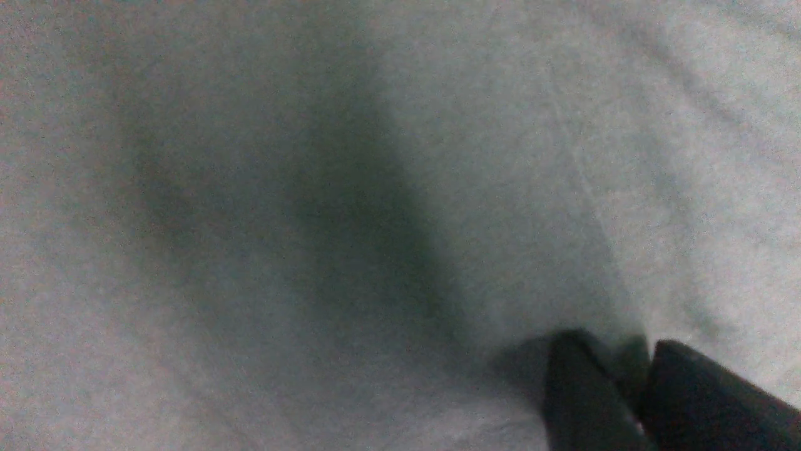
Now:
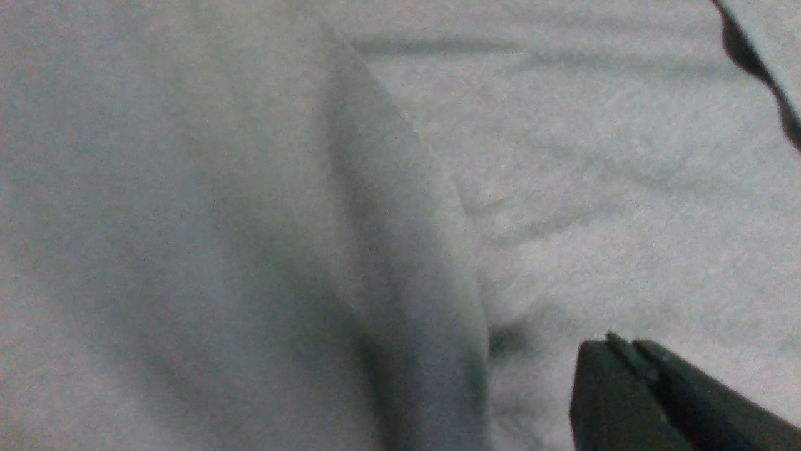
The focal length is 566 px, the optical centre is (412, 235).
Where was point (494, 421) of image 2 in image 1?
out of view
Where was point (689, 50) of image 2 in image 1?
out of view
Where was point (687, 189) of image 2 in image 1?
out of view
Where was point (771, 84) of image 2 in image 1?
out of view
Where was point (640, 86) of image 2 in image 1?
out of view
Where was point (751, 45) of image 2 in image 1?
out of view
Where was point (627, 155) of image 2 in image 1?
out of view
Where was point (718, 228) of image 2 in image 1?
out of view
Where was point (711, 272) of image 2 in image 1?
out of view
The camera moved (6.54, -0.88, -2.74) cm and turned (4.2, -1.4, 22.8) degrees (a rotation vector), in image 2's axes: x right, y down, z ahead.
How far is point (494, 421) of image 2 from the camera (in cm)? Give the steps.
Same point in image 1: out of view, so can't triangulate
Estimated depth ≈ 15.2 cm
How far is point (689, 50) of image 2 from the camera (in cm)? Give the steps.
Same point in image 1: out of view, so can't triangulate
Estimated depth ≈ 16.7 cm
